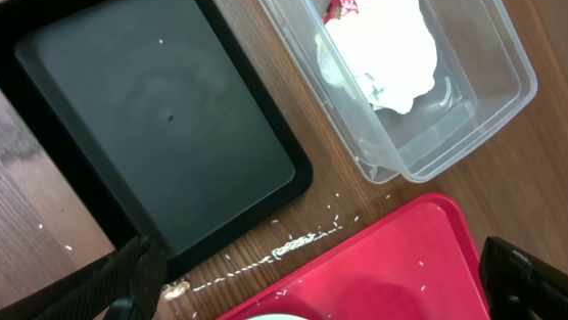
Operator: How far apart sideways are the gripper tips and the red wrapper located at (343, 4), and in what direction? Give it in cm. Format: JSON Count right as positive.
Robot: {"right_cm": 2.4}
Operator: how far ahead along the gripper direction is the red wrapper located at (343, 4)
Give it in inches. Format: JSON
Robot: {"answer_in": 12.5}
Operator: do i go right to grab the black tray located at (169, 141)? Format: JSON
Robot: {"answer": false}
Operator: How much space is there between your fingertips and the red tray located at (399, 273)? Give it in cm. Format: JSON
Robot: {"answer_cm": 35.1}
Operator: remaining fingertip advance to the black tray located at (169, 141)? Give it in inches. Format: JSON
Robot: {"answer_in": 8.8}
